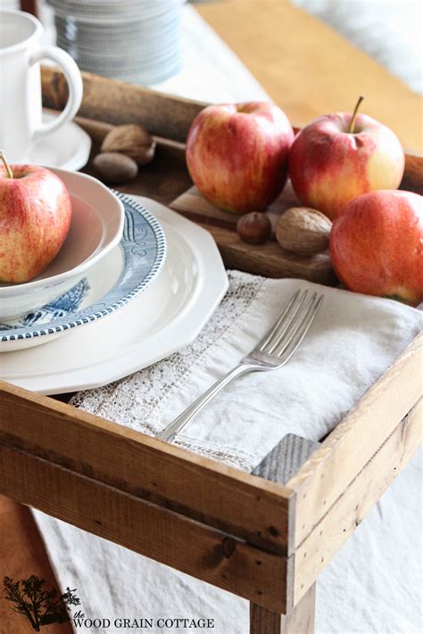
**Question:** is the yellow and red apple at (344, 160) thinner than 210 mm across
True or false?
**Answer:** True

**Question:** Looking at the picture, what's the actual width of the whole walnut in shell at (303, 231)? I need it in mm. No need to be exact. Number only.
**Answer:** 34

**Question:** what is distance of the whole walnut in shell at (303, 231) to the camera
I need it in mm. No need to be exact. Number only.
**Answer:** 950

